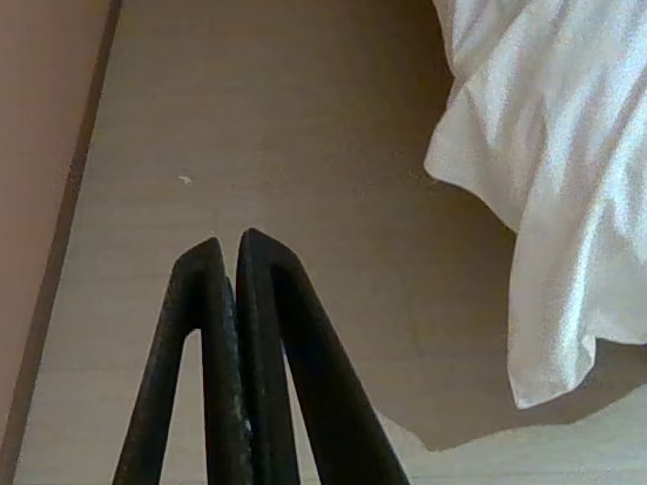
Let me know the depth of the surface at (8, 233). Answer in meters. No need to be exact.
The depth is 0.99 meters.
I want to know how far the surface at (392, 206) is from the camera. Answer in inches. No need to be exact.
I'd say 53 inches.
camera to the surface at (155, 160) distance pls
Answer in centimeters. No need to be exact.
144 centimeters or so.
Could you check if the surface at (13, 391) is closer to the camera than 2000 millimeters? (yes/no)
Yes
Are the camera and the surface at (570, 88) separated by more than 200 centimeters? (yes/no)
No
